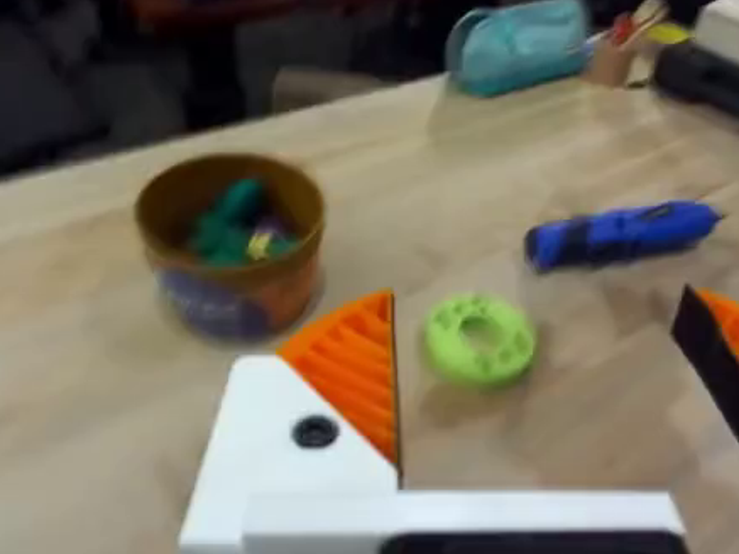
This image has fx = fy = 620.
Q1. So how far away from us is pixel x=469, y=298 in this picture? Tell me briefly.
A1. The distance from the camera to pixel x=469, y=298 is 0.511 meters.

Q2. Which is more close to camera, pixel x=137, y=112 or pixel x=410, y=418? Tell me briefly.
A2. Out of pixel x=137, y=112 and pixel x=410, y=418, closest to the camera is pixel x=410, y=418.

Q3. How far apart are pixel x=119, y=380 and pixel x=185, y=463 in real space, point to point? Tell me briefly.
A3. From pixel x=119, y=380 to pixel x=185, y=463 it is 0.086 meters.

